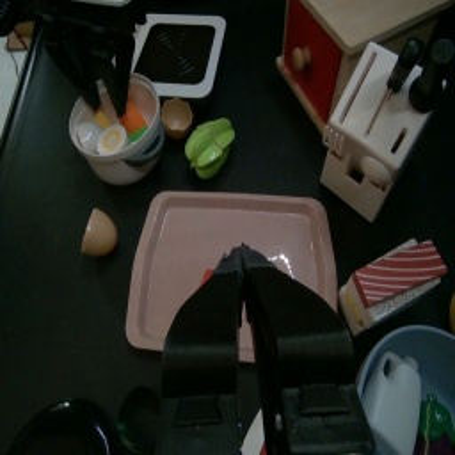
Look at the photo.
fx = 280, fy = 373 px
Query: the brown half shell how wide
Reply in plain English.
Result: The brown half shell is roughly 3.0 cm across.
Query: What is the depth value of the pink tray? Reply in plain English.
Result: Looking through the camera, the pink tray is about 30.6 cm away.
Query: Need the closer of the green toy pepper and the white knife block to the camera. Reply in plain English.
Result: Comparing the green toy pepper and the white knife block, the smaller distance from the camera belongs to the white knife block.
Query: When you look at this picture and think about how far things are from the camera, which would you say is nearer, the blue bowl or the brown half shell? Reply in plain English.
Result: Of the blue bowl and the brown half shell, the shallower in depth is the blue bowl.
